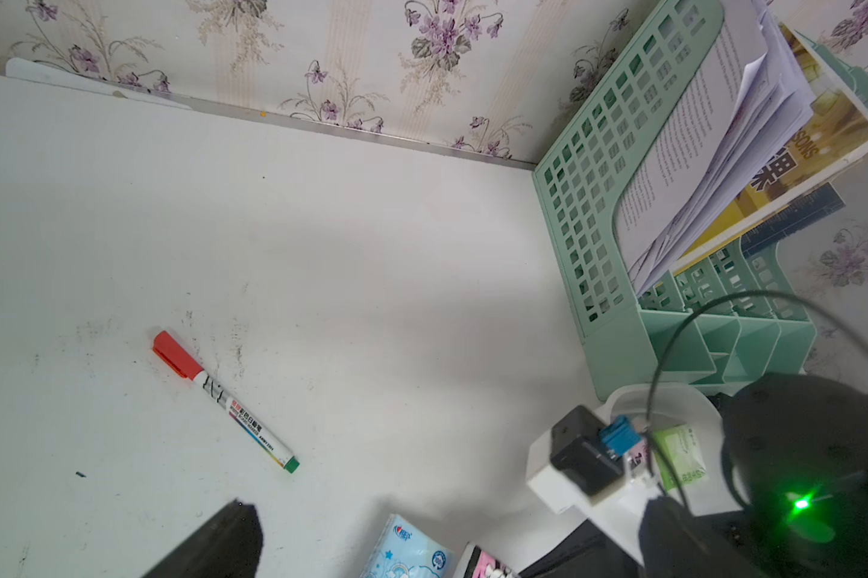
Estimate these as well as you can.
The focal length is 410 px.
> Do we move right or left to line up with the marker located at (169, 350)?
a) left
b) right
a
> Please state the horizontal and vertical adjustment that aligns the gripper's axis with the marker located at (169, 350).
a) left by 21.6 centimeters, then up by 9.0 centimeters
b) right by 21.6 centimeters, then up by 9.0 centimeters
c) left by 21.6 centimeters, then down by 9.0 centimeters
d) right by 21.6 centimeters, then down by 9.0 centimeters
c
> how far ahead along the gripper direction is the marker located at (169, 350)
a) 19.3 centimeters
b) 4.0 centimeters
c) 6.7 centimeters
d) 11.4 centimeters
a
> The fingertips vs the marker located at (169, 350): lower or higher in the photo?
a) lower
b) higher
a
